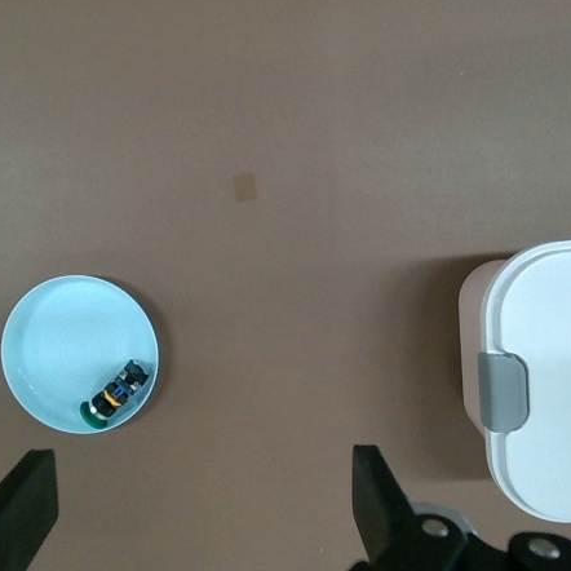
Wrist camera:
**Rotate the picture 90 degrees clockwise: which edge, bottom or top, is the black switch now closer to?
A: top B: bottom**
A

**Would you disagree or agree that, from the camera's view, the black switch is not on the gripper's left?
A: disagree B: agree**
A

